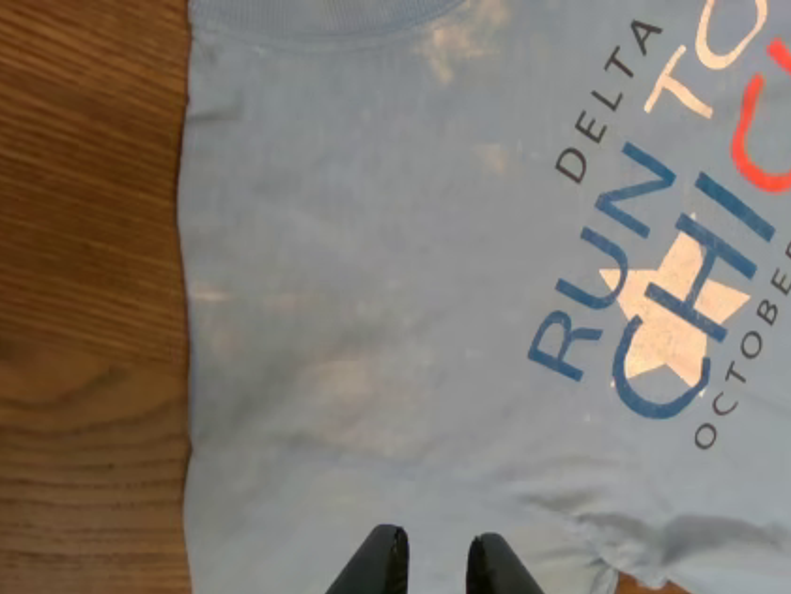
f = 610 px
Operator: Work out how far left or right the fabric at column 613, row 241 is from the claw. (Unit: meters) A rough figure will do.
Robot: 0.08 m right or so.
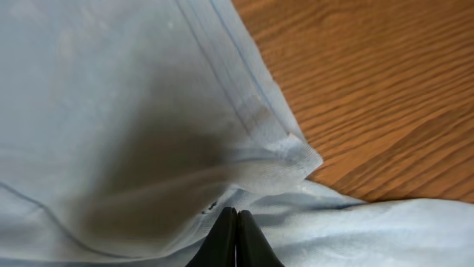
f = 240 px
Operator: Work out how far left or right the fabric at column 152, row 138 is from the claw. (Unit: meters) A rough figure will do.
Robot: 0.04 m left or so.
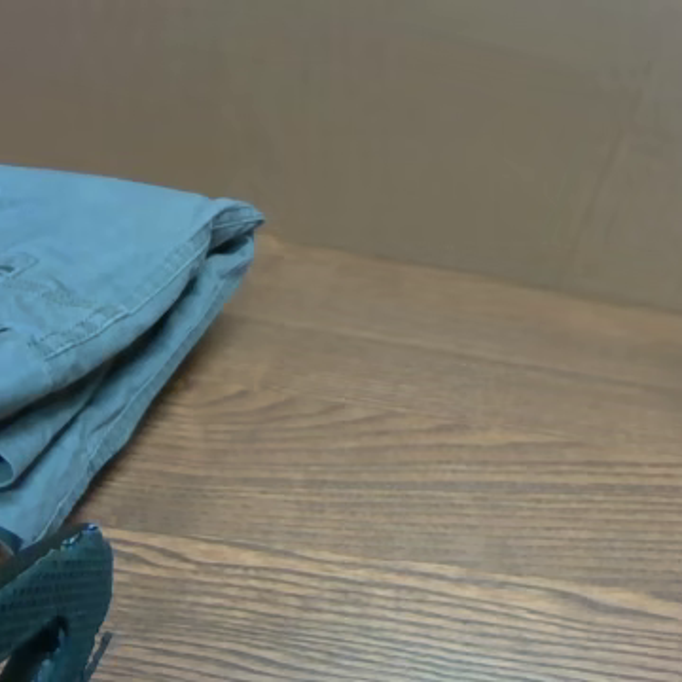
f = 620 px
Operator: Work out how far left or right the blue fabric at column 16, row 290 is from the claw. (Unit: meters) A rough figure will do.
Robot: 0.18 m left or so.
